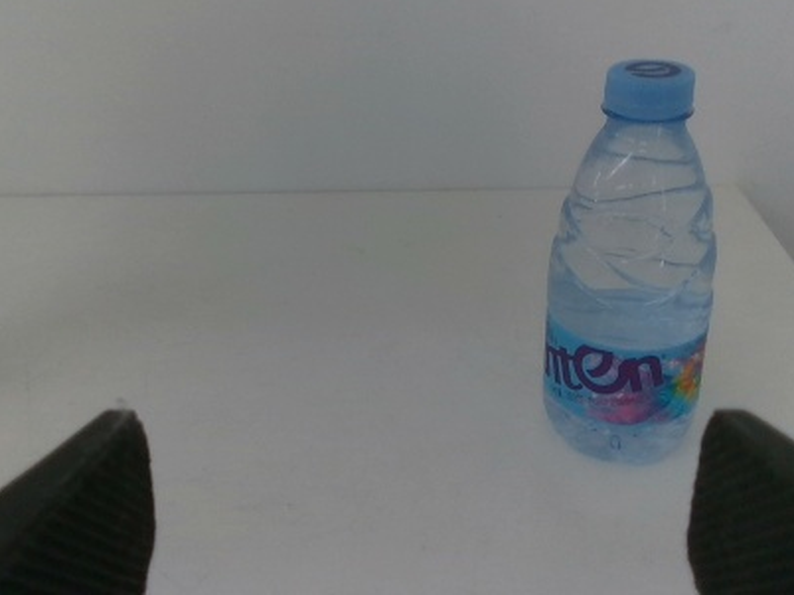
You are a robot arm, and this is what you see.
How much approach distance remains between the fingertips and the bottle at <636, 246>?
About 21.1 cm along the axis.
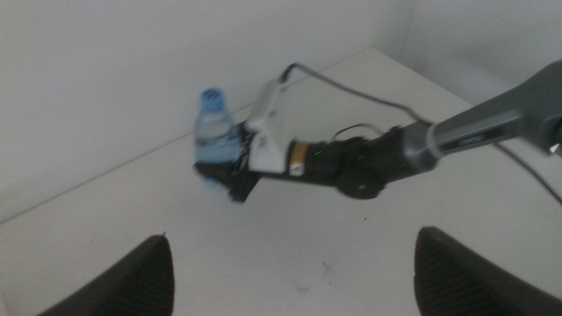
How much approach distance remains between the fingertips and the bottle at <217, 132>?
About 42.4 cm along the axis.
